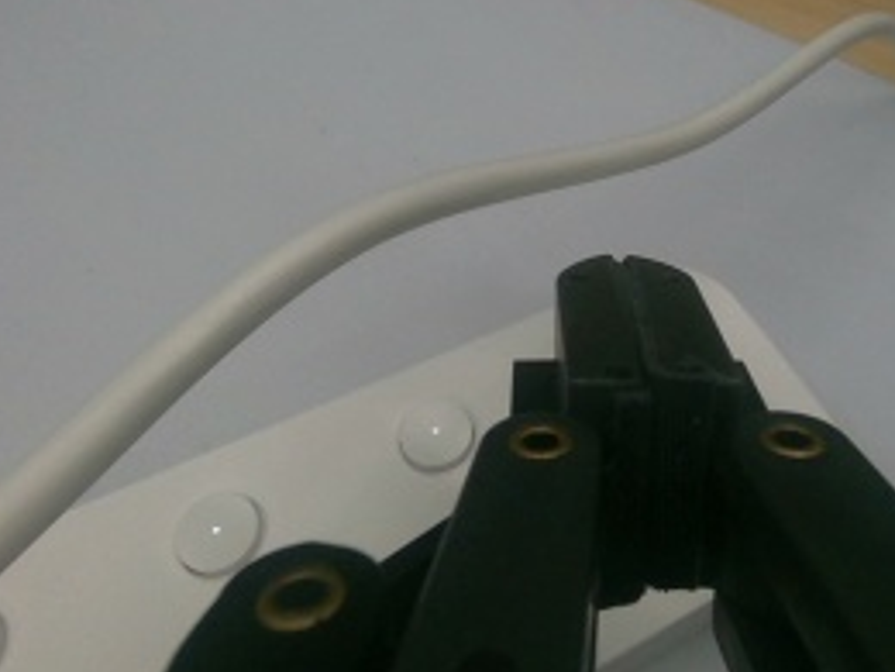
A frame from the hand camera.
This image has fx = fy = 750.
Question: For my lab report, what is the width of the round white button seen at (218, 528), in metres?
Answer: 0.015 metres.

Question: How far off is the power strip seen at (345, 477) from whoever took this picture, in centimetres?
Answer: 14.2 centimetres.

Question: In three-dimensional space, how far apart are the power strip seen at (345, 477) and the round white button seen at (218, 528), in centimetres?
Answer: 2.4 centimetres.

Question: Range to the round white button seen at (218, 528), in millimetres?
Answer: 134 millimetres.

